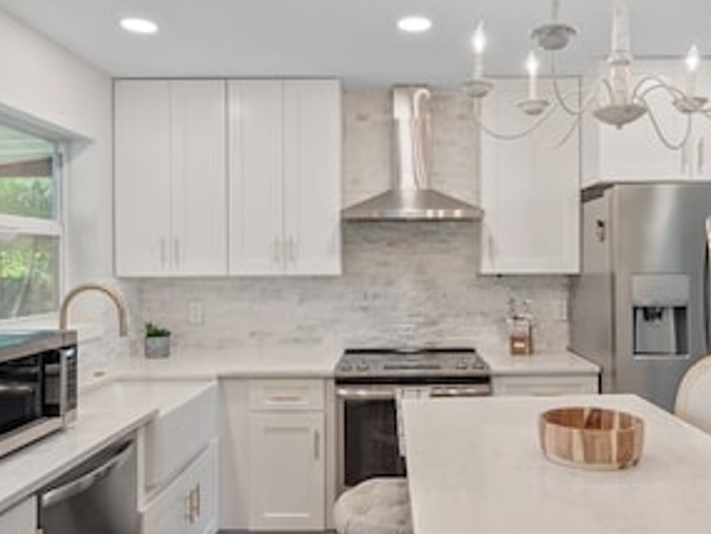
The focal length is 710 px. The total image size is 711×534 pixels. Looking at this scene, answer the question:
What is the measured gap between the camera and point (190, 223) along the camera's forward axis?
4004mm

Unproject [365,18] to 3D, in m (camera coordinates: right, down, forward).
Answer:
(0.05, -1.05, 2.99)

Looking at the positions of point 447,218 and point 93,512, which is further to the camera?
point 447,218

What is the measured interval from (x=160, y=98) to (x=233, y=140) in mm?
470

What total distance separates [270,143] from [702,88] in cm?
229

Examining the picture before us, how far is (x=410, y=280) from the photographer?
424 centimetres

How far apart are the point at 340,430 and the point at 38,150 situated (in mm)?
2048

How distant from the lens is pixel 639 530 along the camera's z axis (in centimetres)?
128

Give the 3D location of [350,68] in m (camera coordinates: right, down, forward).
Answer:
(-0.01, -1.06, 3.77)

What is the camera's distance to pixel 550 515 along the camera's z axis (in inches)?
53.8

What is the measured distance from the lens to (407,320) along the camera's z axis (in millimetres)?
4232

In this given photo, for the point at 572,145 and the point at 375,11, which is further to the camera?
the point at 572,145

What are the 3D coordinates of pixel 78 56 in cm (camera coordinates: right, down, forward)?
(-135, -104, 360)

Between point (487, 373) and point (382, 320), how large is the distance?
0.96 metres

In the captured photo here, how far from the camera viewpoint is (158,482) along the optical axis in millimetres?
2662

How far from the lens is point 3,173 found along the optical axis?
10.9ft

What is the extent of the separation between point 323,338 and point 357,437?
95cm

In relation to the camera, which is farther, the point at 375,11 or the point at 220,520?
the point at 220,520

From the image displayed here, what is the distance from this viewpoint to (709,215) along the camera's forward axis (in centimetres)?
322

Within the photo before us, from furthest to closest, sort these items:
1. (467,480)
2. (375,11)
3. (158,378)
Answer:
1. (158,378)
2. (375,11)
3. (467,480)

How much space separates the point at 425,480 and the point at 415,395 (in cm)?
177

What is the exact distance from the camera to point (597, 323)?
3.51m

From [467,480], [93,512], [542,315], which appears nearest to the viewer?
[467,480]
